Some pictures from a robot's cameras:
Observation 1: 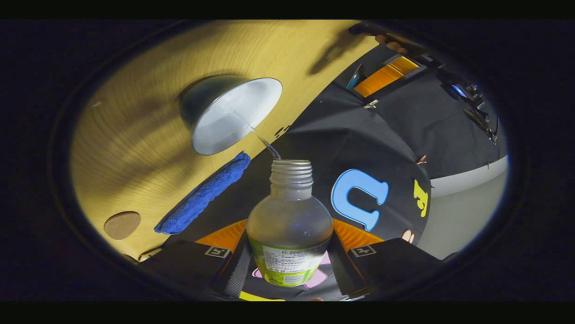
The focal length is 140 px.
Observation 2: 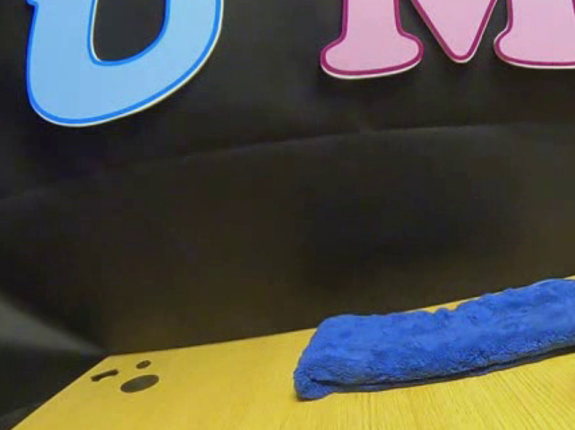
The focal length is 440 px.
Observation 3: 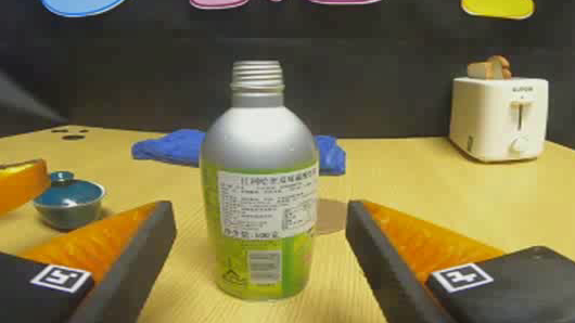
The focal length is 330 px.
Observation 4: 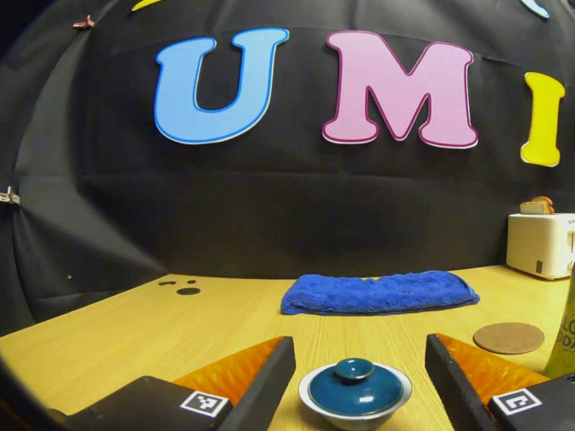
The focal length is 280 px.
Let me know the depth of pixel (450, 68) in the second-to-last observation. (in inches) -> about 23 inches
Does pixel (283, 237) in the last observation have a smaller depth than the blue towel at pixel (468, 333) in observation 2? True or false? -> false
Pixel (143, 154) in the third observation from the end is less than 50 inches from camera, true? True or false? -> true
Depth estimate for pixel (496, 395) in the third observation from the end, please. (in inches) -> about 12 inches
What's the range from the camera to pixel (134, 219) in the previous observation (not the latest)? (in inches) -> about 5 inches
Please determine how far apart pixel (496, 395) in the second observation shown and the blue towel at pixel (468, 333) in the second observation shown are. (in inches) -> about 4 inches
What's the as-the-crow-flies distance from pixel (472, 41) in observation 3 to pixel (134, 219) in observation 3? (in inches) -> about 27 inches
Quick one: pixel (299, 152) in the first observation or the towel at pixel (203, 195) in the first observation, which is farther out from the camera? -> pixel (299, 152) in the first observation
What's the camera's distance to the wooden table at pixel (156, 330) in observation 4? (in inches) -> about 15 inches
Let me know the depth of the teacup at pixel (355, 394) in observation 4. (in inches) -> about 6 inches
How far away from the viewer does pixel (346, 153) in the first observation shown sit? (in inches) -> about 22 inches
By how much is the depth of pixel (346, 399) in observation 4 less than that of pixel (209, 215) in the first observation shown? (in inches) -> 9 inches
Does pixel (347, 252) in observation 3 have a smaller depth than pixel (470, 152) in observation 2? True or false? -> true
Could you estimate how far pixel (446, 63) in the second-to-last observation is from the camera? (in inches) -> about 23 inches
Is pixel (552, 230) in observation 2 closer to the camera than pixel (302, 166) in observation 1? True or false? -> false
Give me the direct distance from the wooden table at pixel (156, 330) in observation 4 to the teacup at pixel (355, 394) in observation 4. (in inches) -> about 14 inches
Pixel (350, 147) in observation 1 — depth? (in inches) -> about 22 inches
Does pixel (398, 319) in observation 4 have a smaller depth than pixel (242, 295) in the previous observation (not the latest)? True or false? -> false
